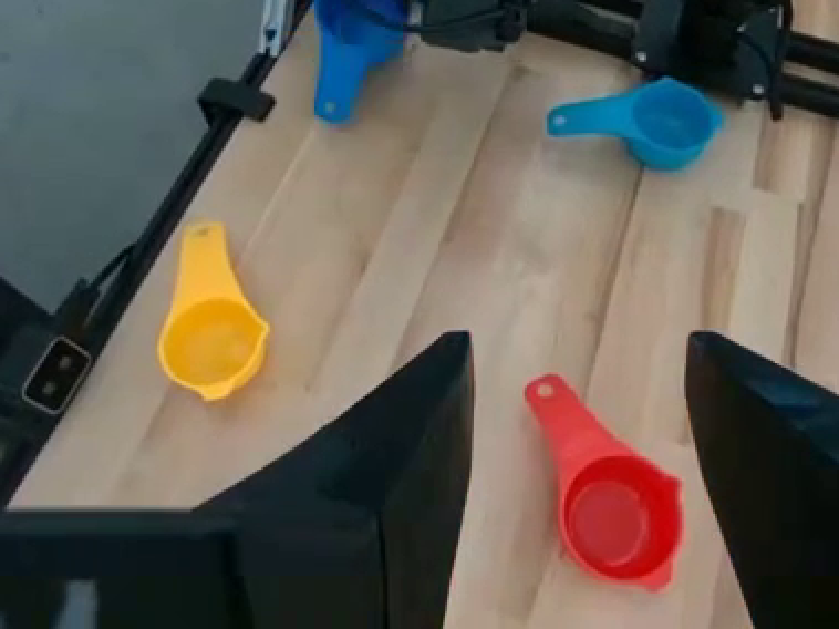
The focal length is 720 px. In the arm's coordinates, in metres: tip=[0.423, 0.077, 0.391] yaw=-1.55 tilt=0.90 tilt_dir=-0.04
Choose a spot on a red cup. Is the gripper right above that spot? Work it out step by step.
Red cup: pixel (618, 497)
Where the gripper would land: (484, 589)
Error right in the picture ≈ 0.086 m
Error up in the picture ≈ 0.055 m
Picture right, in the arm's axes = (cos(yaw), sin(yaw)) = (cos(-1.55), sin(-1.55)) = (0.021, -1.000)
Picture up, in the arm's axes = (-sin(yaw), cos(yaw)) = (1.000, 0.021)
Move = error right × picture right + error up × picture up = 0.086 × (0.021, -1.000) + 0.055 × (1.000, 0.021) = (0.057, -0.085) m
New position = tip + move = (0.423, 0.077) + (0.057, -0.085) = (0.480, -0.008) m
Distance to move = √(0.057² + (-0.085)²) = 0.102 m
Lined up (within 0.02 m)? 0.102 ≥ 0.02, so no
